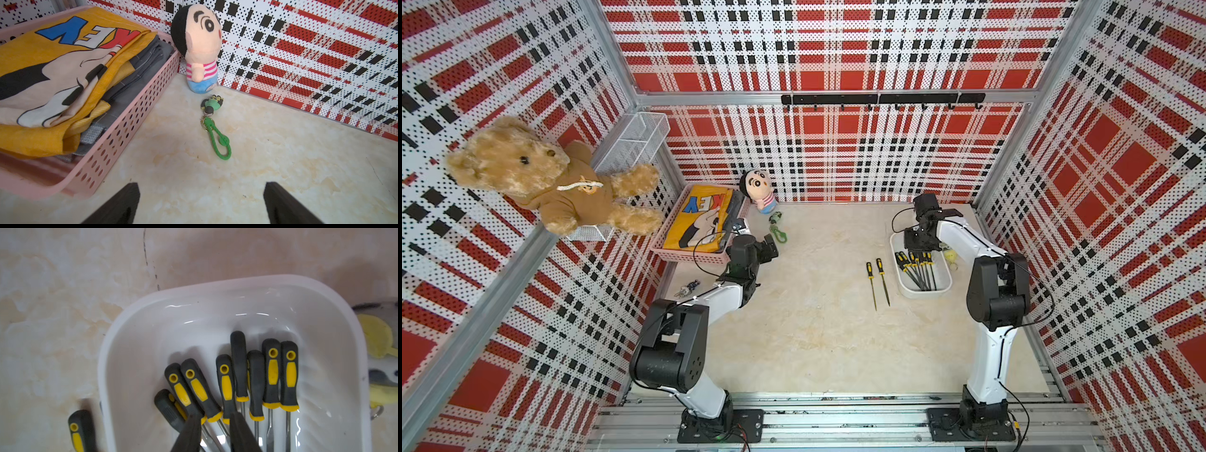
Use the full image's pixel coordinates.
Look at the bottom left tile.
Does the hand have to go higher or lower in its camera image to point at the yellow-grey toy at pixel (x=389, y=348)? Up.
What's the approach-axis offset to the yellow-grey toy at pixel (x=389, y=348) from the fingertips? 3.4 cm.
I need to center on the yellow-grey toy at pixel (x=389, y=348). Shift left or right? Right.
